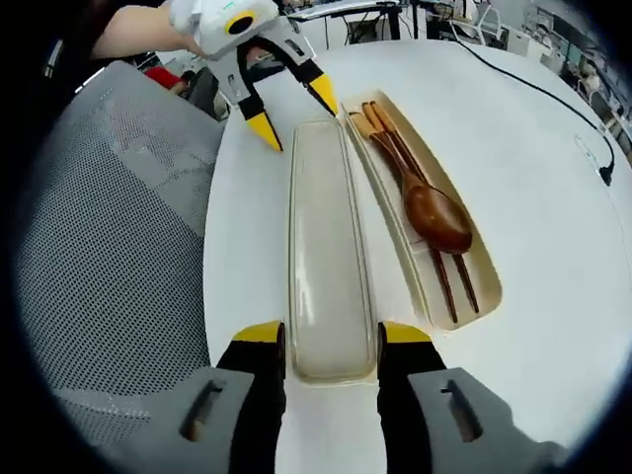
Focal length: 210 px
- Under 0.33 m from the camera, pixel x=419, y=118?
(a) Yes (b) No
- (a) Yes
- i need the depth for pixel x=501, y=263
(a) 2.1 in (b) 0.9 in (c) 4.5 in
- (c) 4.5 in
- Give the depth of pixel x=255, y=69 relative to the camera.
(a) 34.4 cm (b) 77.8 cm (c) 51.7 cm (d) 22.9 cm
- (a) 34.4 cm
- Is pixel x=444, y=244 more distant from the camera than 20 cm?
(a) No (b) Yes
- (a) No
